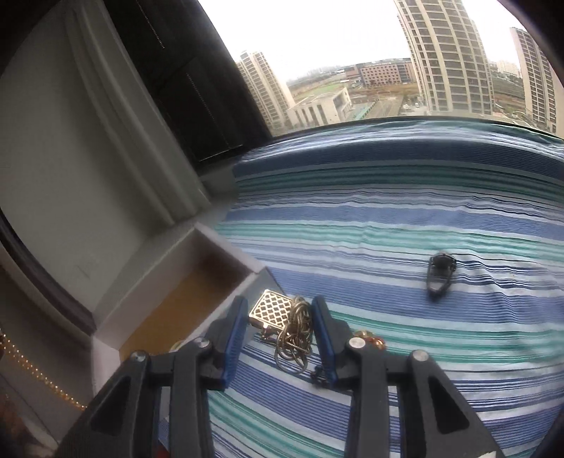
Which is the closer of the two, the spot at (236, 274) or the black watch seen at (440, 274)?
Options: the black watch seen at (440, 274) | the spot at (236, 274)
the black watch seen at (440, 274)
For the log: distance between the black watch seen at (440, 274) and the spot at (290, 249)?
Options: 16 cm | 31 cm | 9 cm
31 cm
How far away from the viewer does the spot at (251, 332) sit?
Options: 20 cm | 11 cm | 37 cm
37 cm
